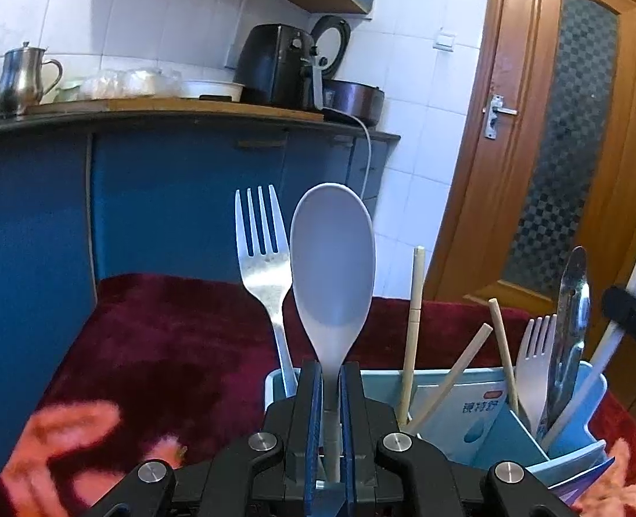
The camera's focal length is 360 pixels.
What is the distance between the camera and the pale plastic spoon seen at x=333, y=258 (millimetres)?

108

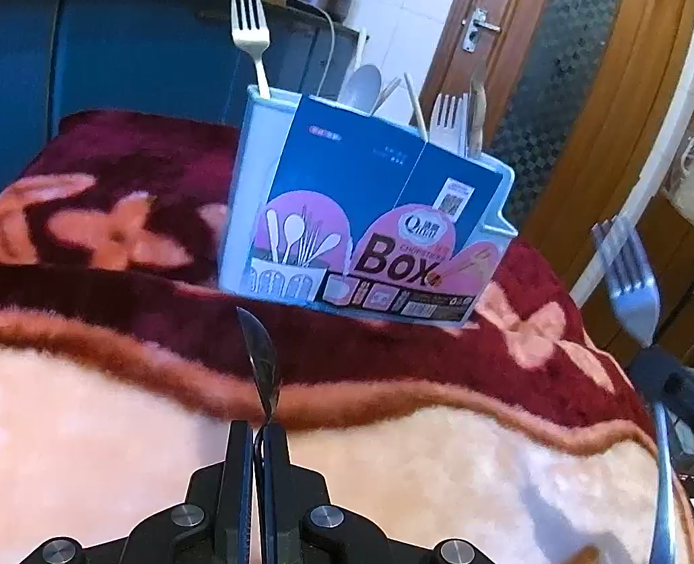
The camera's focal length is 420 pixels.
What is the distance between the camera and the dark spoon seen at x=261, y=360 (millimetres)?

127

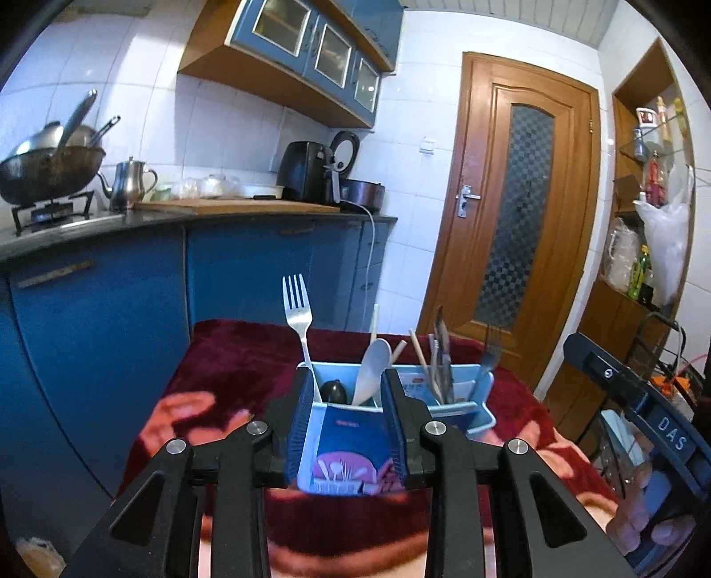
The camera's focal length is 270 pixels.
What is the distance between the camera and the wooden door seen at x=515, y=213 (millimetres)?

1195

